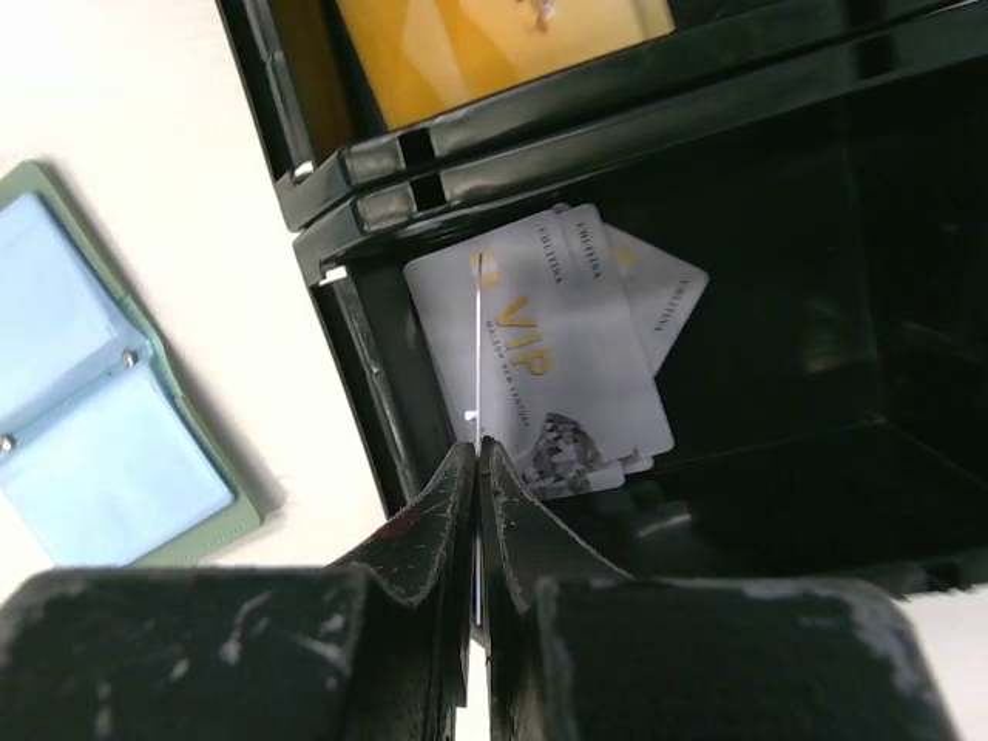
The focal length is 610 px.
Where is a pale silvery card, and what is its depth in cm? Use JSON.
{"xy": [629, 385], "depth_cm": 20.1}
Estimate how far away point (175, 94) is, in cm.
20.8
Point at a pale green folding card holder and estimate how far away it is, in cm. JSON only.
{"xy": [142, 389], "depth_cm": 22.8}
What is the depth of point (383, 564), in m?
0.08
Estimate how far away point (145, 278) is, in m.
0.23
